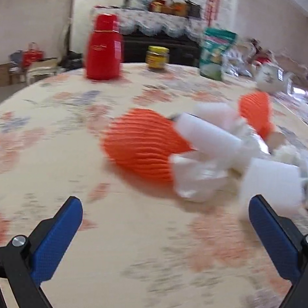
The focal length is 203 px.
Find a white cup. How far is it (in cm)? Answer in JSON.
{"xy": [271, 188], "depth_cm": 18.6}
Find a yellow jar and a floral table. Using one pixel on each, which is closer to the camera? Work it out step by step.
Yellow jar: at (157, 57), depth: about 82.3 cm
Floral table: at (42, 129), depth: about 33.0 cm
Depths: 33.0 < 82.3
Answer: floral table
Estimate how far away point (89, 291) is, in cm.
12.5
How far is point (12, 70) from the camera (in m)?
2.773
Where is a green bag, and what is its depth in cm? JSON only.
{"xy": [216, 54], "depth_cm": 83.1}
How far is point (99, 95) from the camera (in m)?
0.513
